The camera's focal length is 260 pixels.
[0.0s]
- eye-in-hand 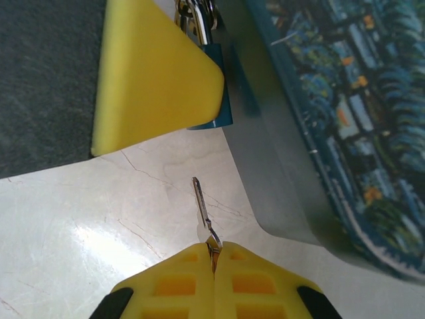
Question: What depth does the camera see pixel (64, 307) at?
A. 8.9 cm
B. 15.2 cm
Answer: B

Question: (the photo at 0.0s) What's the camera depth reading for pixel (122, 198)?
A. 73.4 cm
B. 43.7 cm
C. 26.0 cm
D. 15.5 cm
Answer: D

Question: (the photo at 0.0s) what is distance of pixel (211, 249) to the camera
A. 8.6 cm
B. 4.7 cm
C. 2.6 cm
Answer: A

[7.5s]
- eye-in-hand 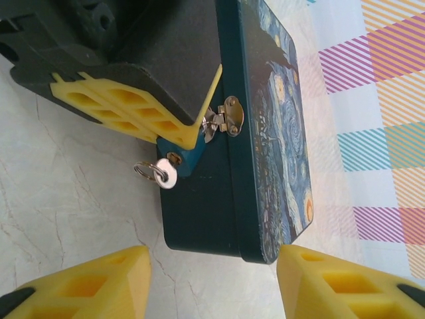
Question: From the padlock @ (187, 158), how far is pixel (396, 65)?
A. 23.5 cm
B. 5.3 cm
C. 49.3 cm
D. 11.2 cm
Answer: C

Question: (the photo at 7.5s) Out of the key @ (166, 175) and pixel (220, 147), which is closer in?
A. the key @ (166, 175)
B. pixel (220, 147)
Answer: A

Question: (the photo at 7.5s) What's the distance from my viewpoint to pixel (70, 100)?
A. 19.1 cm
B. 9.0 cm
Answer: B

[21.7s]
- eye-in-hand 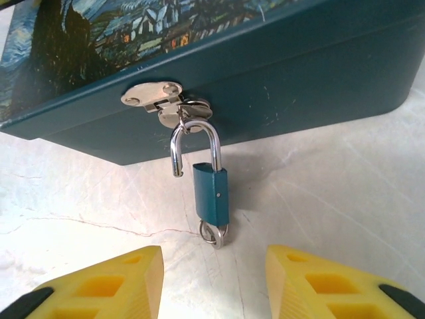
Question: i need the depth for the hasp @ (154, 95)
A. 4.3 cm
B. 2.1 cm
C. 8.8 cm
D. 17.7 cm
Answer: C

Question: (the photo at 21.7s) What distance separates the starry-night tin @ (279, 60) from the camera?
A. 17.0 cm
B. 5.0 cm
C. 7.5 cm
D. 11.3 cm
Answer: C

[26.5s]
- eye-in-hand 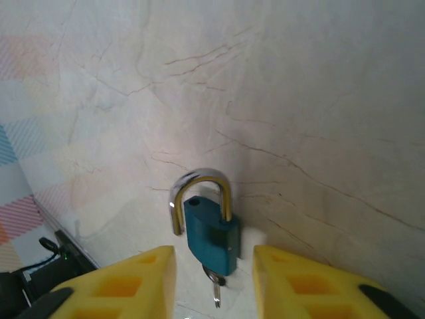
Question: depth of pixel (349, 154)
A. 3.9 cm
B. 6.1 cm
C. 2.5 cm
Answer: B

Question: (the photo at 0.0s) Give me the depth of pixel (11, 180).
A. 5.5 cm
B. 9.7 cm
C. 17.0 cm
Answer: C

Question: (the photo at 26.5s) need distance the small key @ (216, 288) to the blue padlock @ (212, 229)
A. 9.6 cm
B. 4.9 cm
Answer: B

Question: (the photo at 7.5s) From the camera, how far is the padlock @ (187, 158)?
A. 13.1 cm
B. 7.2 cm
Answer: A

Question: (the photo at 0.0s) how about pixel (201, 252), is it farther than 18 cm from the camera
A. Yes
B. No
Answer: B

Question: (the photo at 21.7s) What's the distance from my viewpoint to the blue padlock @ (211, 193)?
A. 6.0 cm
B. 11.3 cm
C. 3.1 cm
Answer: B

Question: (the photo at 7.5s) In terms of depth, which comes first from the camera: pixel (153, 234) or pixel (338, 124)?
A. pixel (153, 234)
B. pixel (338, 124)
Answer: A

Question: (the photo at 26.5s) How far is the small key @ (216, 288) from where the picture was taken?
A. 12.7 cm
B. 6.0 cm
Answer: A

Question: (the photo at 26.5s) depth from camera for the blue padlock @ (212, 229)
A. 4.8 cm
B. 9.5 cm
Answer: B

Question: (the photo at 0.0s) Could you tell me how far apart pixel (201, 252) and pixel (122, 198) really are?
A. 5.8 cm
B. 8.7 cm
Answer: B

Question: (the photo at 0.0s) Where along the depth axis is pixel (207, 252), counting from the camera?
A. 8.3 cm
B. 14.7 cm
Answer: A

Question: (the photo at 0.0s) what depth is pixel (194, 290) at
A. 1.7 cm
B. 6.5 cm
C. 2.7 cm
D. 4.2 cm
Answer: B

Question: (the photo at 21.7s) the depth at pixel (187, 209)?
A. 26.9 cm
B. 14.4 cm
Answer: B

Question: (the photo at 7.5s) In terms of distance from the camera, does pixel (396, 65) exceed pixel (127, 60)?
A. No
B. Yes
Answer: B

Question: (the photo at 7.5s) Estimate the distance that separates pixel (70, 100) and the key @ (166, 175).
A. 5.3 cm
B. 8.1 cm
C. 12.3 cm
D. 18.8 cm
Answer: A

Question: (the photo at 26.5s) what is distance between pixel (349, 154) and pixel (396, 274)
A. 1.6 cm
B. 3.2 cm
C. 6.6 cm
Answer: B

